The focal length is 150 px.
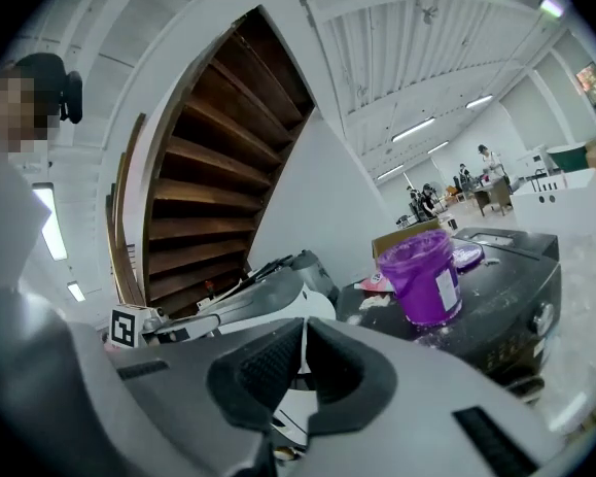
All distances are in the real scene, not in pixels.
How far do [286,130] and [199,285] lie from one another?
6.454 feet

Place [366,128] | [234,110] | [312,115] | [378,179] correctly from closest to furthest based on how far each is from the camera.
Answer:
1. [234,110]
2. [312,115]
3. [366,128]
4. [378,179]

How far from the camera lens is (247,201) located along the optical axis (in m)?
1.542

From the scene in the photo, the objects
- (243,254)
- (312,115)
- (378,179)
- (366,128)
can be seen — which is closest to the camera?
(312,115)

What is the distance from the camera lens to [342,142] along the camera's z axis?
4.924 feet

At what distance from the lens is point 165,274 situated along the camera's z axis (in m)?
1.061

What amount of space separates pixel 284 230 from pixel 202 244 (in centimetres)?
87.8

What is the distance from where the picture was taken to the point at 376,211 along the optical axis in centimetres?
148.1

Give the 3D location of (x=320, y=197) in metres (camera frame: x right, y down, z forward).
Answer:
(0.240, -0.440, 1.612)

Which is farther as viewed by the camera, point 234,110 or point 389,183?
point 389,183

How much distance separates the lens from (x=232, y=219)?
154.4cm

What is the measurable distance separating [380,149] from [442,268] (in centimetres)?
415.1

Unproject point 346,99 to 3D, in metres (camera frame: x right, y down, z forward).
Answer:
(0.621, -1.857, 1.605)

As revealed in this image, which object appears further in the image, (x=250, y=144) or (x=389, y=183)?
(x=389, y=183)

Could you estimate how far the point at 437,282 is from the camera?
0.215 metres

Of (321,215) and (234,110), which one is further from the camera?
(321,215)

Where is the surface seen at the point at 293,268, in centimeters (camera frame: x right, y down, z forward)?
(-3.3, 23.4, 120.0)

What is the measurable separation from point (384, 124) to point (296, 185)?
248.4 cm

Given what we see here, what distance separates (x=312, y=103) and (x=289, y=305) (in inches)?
79.49

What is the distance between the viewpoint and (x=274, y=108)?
1192 millimetres

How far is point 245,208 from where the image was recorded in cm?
155.1

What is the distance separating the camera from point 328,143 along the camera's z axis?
1539 mm

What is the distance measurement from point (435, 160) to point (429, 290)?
5.469 m
